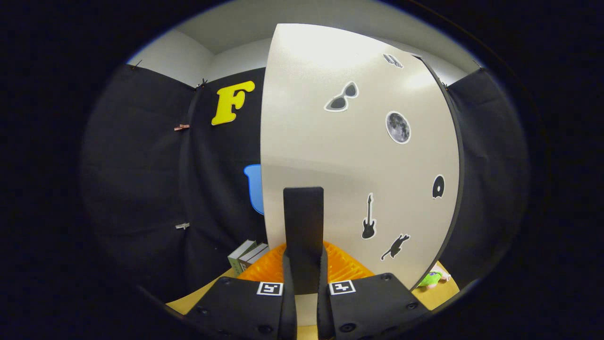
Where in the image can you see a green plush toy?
[430, 279]

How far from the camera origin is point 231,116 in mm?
660

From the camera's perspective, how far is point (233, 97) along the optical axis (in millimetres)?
661

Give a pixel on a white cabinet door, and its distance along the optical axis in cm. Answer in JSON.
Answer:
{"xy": [358, 156], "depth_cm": 14.3}

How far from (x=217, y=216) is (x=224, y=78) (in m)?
0.902

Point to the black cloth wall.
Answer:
(141, 189)

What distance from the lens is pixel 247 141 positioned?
656mm

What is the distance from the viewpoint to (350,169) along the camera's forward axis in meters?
0.144

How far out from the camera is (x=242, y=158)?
65.1 cm

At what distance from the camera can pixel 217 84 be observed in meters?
0.663

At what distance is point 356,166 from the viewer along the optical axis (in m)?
0.144

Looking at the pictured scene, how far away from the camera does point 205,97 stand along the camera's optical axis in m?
0.653

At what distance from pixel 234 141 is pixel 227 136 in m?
0.058

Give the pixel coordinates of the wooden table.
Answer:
[441, 295]

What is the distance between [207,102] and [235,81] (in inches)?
8.27

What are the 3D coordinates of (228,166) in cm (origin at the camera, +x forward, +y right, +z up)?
(64.5, -35.2, 5.1)

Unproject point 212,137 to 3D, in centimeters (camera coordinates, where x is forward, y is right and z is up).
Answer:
(64.5, -46.4, 22.1)
